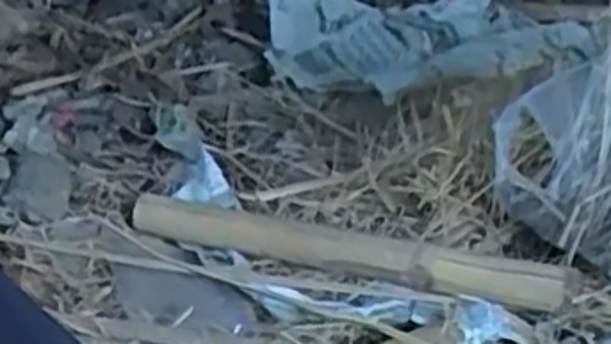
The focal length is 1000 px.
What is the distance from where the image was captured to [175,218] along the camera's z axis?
1.050 meters

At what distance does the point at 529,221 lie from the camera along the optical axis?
38.37 inches

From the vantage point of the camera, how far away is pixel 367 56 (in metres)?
1.500

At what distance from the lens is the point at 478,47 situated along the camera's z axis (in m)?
1.431

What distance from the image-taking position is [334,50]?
1.491 m

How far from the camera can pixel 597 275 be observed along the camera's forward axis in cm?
93.2

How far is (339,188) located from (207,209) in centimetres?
14.5

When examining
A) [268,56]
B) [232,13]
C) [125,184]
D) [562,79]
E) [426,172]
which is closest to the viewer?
[562,79]

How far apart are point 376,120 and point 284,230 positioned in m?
0.301

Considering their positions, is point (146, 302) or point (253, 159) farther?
point (253, 159)

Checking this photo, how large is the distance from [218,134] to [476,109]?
0.370 metres

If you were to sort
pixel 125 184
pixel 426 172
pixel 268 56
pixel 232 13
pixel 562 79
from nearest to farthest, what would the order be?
pixel 562 79, pixel 426 172, pixel 125 184, pixel 268 56, pixel 232 13

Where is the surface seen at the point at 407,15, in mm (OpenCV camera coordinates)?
(158, -243, 1557)

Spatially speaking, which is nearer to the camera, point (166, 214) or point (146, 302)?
point (146, 302)

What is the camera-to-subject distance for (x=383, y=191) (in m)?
1.082

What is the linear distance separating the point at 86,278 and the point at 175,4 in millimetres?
802

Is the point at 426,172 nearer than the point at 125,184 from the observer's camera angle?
Yes

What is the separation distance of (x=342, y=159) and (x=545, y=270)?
348mm

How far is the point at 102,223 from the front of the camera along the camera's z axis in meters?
1.054

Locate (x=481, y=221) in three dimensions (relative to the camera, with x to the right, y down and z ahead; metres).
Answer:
(0.181, 0.051, 1.017)

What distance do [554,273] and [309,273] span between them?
24.1 centimetres

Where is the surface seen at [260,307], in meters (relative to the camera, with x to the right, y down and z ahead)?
(-0.042, 0.128, 0.942)

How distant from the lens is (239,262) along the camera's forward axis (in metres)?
0.991
